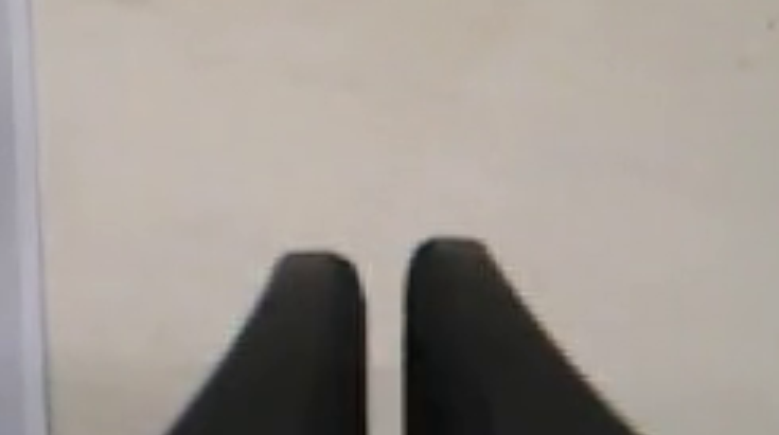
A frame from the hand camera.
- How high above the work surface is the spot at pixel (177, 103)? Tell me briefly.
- Relative to the work surface, the height of the spot at pixel (177, 103) is 0 millimeters.
